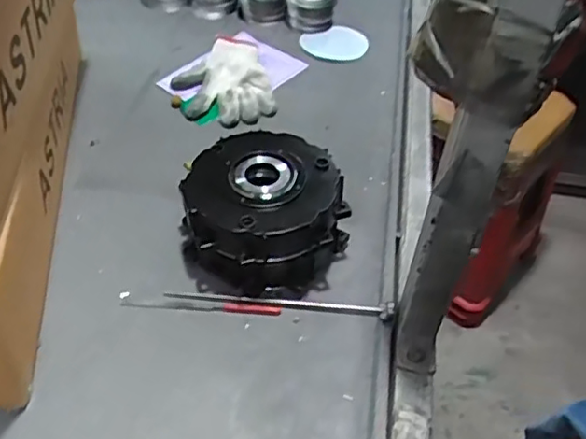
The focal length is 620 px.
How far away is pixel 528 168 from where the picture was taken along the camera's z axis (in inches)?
53.36

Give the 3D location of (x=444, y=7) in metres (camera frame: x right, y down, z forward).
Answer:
(0.105, -0.147, 0.430)

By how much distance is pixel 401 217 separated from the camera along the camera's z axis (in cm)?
78.6

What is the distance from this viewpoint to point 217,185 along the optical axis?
666 mm

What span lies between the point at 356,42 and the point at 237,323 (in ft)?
1.91

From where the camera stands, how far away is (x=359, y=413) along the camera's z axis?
0.60 m

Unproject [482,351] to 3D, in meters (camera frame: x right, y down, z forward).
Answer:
(0.471, 0.328, 1.556)

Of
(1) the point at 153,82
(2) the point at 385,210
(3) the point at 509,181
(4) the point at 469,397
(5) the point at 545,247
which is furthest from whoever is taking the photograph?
(5) the point at 545,247

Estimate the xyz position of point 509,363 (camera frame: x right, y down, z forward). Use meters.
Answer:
(0.527, 0.351, 1.526)

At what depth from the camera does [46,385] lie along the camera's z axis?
0.60 metres

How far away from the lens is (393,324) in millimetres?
676

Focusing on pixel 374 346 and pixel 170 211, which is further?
pixel 170 211

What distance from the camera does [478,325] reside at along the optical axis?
1615mm

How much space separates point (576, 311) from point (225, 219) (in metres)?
1.34

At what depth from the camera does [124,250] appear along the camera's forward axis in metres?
0.73

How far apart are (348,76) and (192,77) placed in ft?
0.84

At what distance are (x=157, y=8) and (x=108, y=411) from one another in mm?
759

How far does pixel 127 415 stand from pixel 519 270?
55.32 inches

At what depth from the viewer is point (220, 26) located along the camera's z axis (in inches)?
42.51

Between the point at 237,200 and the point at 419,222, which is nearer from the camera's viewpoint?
the point at 237,200

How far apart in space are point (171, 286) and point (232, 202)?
0.13m

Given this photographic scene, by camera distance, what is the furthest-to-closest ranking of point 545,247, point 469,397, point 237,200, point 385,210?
point 545,247, point 469,397, point 385,210, point 237,200

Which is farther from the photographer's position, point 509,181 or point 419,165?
point 509,181
